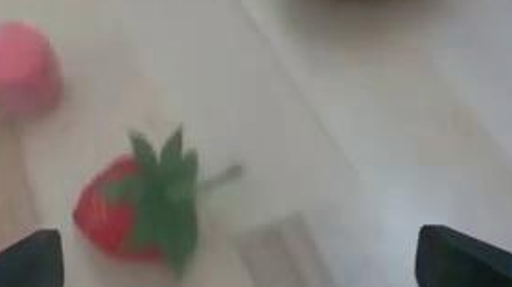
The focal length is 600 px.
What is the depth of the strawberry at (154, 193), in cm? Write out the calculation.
True span ≈ 3.7 cm
Edges: (117, 258), (183, 145)
Span in the image = √((183 - 117)² + (258 - 145)²) = 131 px
Distance = focal length · true span / span in the image = 600 · 3.7 / 131 = 16.9 cm
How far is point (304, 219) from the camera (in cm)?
18.4
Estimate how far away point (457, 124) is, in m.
0.191
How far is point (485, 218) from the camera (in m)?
0.176
